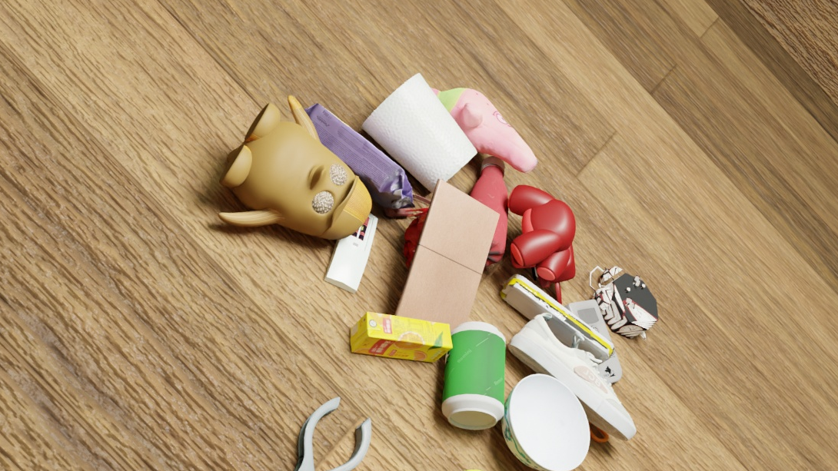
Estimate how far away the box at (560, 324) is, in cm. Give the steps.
Opposite edges: (506, 282), (608, 359)
Real size ≈ 21.1 cm
Size in the image = √((608 − 506)² + (359 − 282)²) = 128 px
Focal length ≈ 710 px
Distance from the camera = focal length × real size / size in the image = 710 × 21.1 / 128 = 117.0 cm
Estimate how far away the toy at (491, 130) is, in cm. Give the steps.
Opposite edges: (451, 89), (524, 172)
Real size ≈ 19.6 cm
Size in the image = √((524 − 451)² + (172 − 89)²) = 111 px
Distance from the camera = focal length × real size / size in the image = 710 × 19.6 / 111 = 125.4 cm
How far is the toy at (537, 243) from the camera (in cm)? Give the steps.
Opposite edges: (517, 186), (559, 302)
Real size ≈ 21.1 cm
Size in the image = √((559 − 517)² + (302 − 186)²) = 123 px
Distance from the camera = focal length × real size / size in the image = 710 × 21.1 / 123 = 121.8 cm
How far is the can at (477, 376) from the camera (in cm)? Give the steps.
Opposite edges: (480, 321), (470, 430)
Real size ≈ 15.7 cm
Size in the image = √((480 − 470)² + (430 − 321)²) = 109 px
Distance from the camera = focal length × real size / size in the image = 710 × 15.7 / 109 = 102.3 cm
